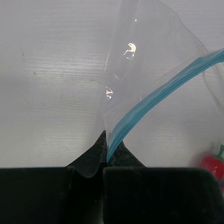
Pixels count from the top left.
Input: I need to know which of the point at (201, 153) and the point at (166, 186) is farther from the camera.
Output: The point at (201, 153)
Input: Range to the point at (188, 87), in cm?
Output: 24.6 cm
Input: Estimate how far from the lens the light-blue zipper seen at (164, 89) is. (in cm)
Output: 25.0 cm
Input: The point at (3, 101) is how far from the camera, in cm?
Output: 26.7 cm
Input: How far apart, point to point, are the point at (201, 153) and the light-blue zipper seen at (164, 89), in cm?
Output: 11.0 cm
